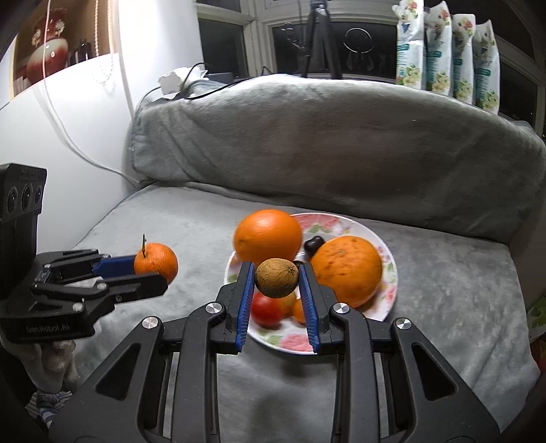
Between point column 256, row 260 and point column 418, row 185, the object deeper in the scene is point column 418, row 185.
The depth at point column 169, row 67 is 449 millimeters.
Between point column 157, row 118 and point column 296, row 85, the object deeper in the scene is point column 157, row 118.
From the camera's viewpoint, the farther of point column 288, row 282 and point column 409, row 174 is point column 409, row 174.
The distance separating point column 288, row 282 and point column 409, row 174 is roughly 227 millimeters.
As the crow flies, point column 169, row 67 to point column 157, row 118 is 243 millimeters.
The segment joining point column 256, row 260 and point column 296, row 85 has a length of 222 millimeters.
